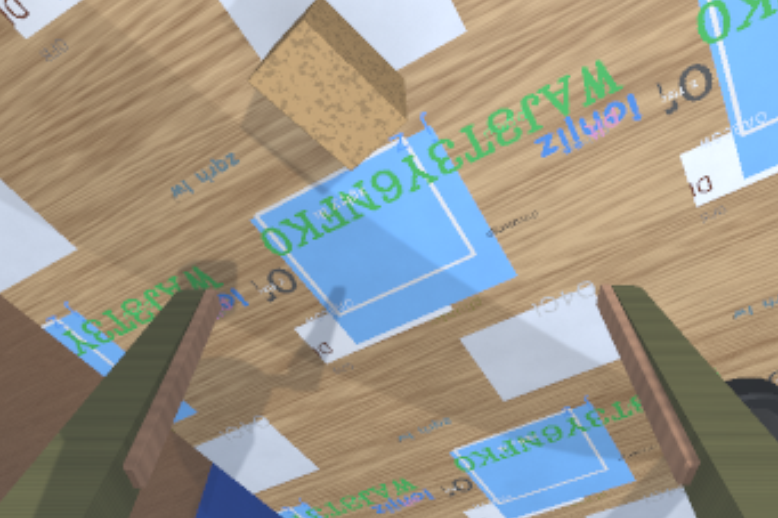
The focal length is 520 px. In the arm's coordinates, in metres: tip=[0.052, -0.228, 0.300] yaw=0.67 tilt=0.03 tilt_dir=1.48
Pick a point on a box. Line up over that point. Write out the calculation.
Box: pixel (334, 85)
Going straight down, the gripper lands at: (396, 36)
Error right in the picture ≈ -0.031 m
Error up in the picture ≈ -0.006 m
Picture right, in the arm's axes = (cos(yaw), sin(yaw)) = (cos(0.67), sin(0.67)) = (0.784, 0.621)
Picture up, in the arm's axes = (-sin(yaw), cos(yaw)) = (-0.621, 0.784)
Move = error right * picture right + error up * picture up = -0.031 * (0.784, 0.621) + (-0.006) * (-0.621, 0.784) = (-0.021, -0.024) m
New position = tip + move = (0.052, -0.228) + (-0.021, -0.024) = (0.031, -0.252) m
Length of the move = sqrt((-0.021)^2 + (-0.024)^2) = 0.032 m
Lined up to begin with (within 0.02 m)? 0.032 >= 0.02, so no
